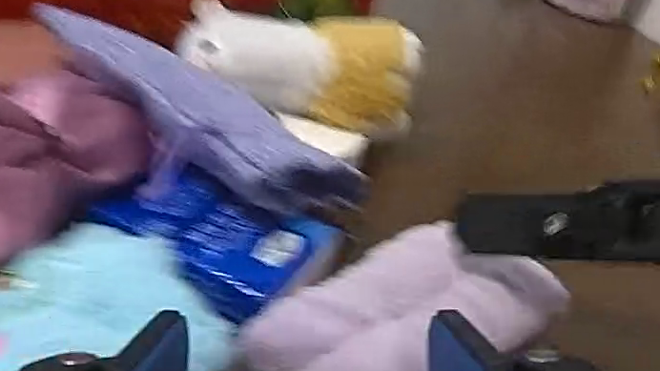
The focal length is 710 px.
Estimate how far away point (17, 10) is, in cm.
33.9
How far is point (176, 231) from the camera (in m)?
0.23
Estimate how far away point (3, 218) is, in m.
0.19
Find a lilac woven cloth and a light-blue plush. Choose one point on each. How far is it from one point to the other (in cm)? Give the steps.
Lilac woven cloth: at (206, 123), depth: about 23.1 cm
Light-blue plush: at (84, 291), depth: about 17.9 cm
Gap in the image plane: about 5.3 cm
Depth gap = 23.1 - 17.9 = 5.2 cm
Total distance = sqrt(gap in the image plane^2 + depth gap^2) = sqrt(5.3^2 + 5.2^2) = 7.4 cm
